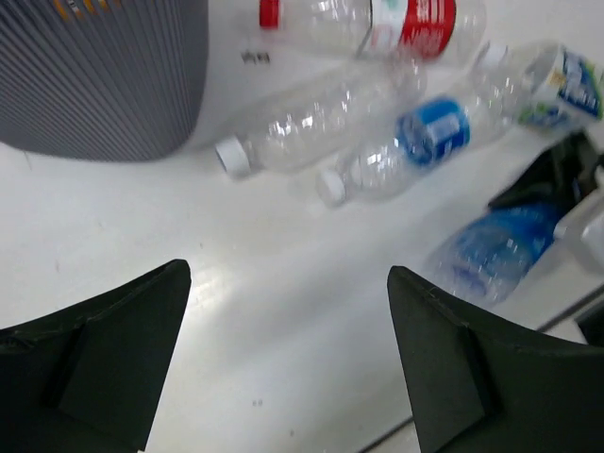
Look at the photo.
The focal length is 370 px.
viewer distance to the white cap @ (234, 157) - 31.9cm
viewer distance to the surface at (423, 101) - 40.4cm
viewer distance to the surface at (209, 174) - 35.5cm
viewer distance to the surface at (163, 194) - 34.5cm
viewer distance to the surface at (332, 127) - 38.2cm
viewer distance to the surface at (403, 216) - 37.6cm
